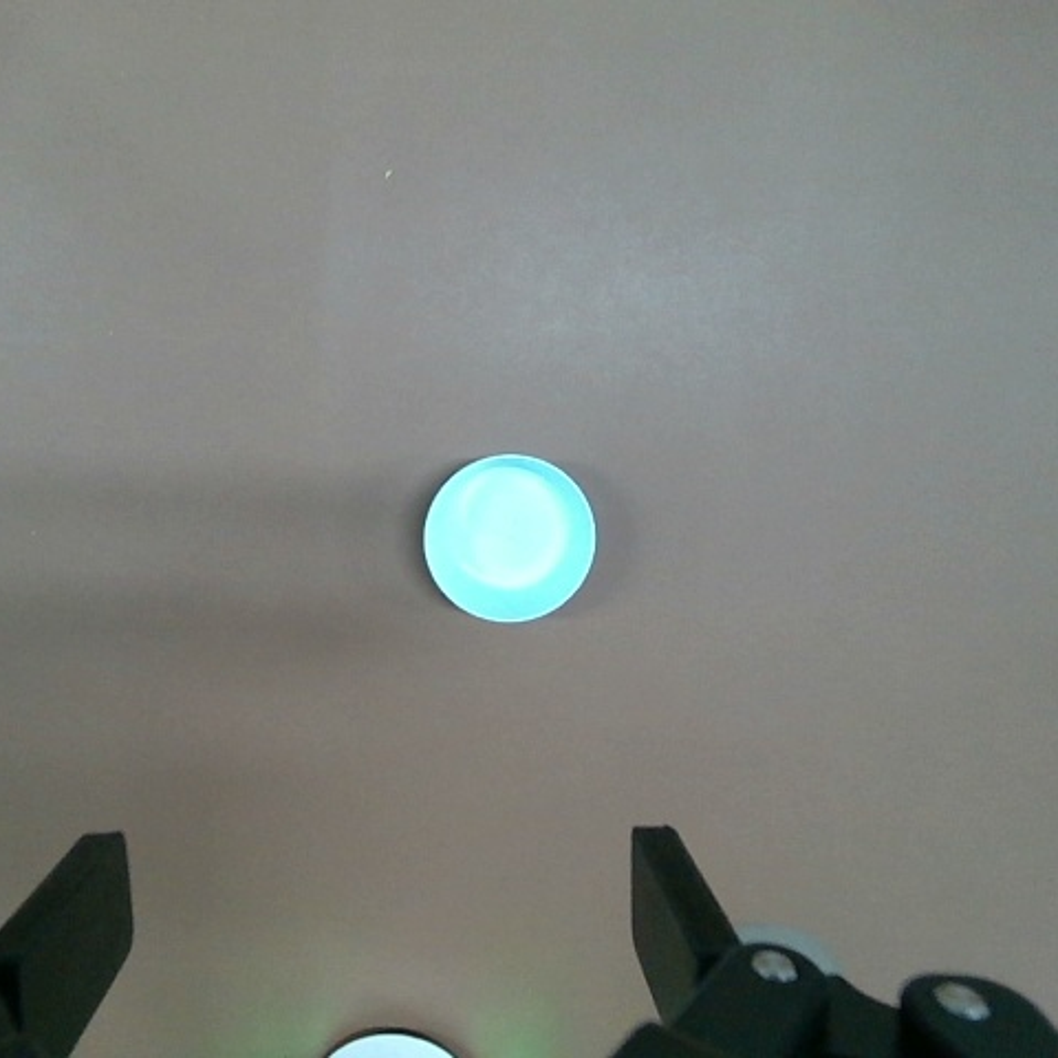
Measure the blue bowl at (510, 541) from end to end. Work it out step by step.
Actual size ≈ 12.5 cm
Edge pixels: (422, 538), (596, 538)
Apparent size = 596 − 422 = 174 px
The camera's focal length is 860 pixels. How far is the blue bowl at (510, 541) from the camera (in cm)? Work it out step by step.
Depth = focal length × actual size / apparent size = 860 × 12.5 / 174 = 61.8 cm
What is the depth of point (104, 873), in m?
0.14
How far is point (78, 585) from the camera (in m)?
0.66
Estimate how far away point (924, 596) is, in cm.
63.7
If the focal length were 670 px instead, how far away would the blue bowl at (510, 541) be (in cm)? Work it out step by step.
Depth = focal length × actual size / apparent size = 670 × 12.5 / 174 = 48.1 cm
